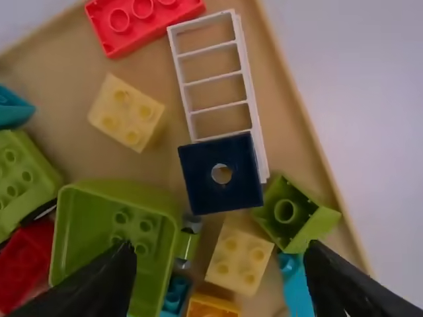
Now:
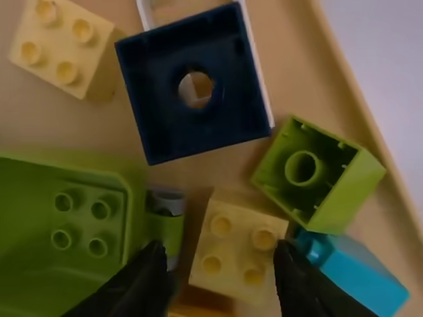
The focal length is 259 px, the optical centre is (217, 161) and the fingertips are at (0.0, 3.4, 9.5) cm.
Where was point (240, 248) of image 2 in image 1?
[241, 260]
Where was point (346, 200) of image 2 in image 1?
[311, 234]
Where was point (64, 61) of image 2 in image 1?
[130, 129]
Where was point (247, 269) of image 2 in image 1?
[245, 274]
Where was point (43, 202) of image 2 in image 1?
[106, 216]
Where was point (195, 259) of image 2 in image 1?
[210, 265]
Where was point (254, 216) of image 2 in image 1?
[251, 240]
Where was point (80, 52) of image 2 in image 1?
[142, 125]
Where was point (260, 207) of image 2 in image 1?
[256, 233]
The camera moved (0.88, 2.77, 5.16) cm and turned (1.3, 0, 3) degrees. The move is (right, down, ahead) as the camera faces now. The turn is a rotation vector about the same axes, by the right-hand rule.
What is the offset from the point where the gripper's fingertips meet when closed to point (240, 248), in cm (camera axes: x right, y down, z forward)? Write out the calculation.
Same point in image 1: (241, 260)
Lens distortion: small
Without the rotation = (241, 260) rotated by (-1.3, 0, -3) degrees = (247, 265)
Parallax in y = 265 − 248 = 17 px
Pixels from centre = 265 − 161 = 104 px
Depth = (focal length × move down − pixels from centre × move ahead) / parallax = (259 × 2.77 − 104 × 5.16) / 17 = (717.43 − 536.64) / 17 = 180.79 / 17 = 10.6 cm
Right of the camera = (x − centre x) × depth / focal length = (240 − 217) × 10.6 / 259 = 0.9 cm
Down from the camera = (y − centre y) × depth / focal length = (248 − 161) × 10.6 / 259 = 3.6 cm
Offset = (right, down, depth) − fingertips = (0.9, 3.6, 10.6) − (0.0, 3.4, 9.5) = (0.9, 0.2, 1.1) cm
Is that point where the fingertips would close? maybe
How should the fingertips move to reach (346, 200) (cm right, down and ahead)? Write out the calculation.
Same point in image 1: (311, 234)
Lens distortion: small
Without the rotation = (311, 234) rotated by (-1.3, 0, -3) degrees = (315, 235)
Parallax in y = 235 − 200 = 35 px
Pixels from centre = 235 − 161 = 74 px
Depth = (focal length × move down − pixels from centre × move ahead) / parallax = (259 × 2.77 − 74 × 5.16) / 35 = (717.43 − 381.84) / 35 = 335.59 / 35 = 9.6 cm
Right of the camera = (x − centre x) × depth / focal length = (346 − 217) × 9.6 / 259 = 4.8 cm
Down from the camera = (y − centre y) × depth / focal length = (200 − 161) × 9.6 / 259 = 1.4 cm
Offset = (right, down, depth) − fingertips = (4.8, 1.4, 9.6) − (0.0, 3.4, 9.5) = (4.8, -2.0, 0.1) cm
Is that point where the fingertips would close? maybe
